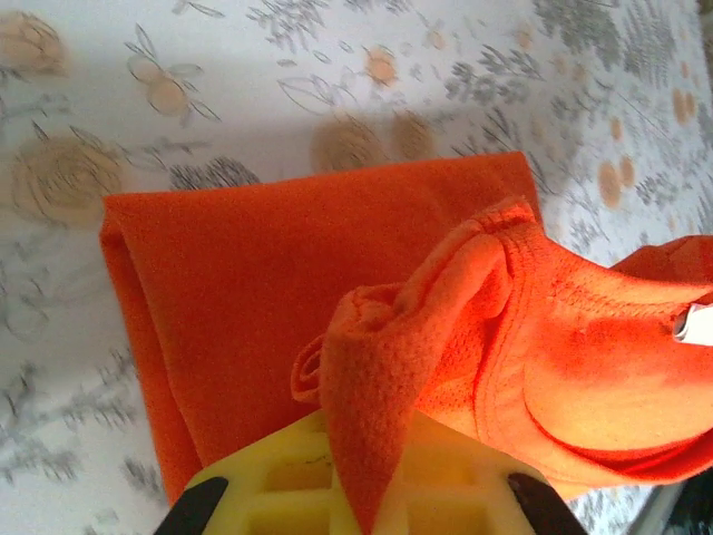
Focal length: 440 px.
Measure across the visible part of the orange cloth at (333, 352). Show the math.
Actual span ~ 15.3 cm
Edges: (139, 374), (679, 315)
Apparent span = sqrt((679 - 139)**2 + (374 - 315)**2) = 543 px
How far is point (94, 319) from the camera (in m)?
0.129
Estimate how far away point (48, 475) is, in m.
0.120
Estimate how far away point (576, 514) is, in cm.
28.5
